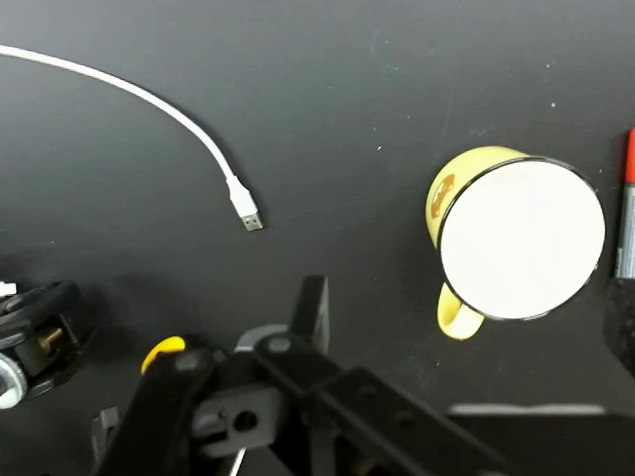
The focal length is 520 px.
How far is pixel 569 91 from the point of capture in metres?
0.336

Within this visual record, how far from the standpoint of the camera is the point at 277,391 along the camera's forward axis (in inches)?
4.24

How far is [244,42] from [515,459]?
31.5cm

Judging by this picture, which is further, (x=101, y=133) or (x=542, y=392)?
(x=542, y=392)

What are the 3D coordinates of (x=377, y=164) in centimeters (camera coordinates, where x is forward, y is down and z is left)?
(35.9, -5.2, -4.2)

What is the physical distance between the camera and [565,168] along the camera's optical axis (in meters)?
0.266

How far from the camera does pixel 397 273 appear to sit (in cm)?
38.3

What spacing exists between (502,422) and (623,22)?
1.099ft

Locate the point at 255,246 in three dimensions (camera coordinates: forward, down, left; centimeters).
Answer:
(38.2, 0.6, 4.4)

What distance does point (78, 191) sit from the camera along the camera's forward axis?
14.78 inches

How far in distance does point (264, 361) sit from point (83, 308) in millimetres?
295

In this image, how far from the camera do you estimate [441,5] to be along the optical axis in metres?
0.326

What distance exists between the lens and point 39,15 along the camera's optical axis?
1.120ft

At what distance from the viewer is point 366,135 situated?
0.353 meters

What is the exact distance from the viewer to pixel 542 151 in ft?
1.146

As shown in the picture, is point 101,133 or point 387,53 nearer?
point 387,53

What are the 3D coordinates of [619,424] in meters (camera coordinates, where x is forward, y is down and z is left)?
(0.088, 0.034, -0.054)

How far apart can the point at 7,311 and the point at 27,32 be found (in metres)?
0.172

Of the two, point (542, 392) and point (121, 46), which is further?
point (542, 392)

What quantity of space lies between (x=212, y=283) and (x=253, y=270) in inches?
1.25

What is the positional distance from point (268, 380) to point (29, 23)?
0.330 metres

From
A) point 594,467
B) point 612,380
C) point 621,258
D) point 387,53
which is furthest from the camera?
point 612,380

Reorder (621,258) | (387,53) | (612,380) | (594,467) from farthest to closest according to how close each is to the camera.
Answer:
(612,380), (621,258), (387,53), (594,467)
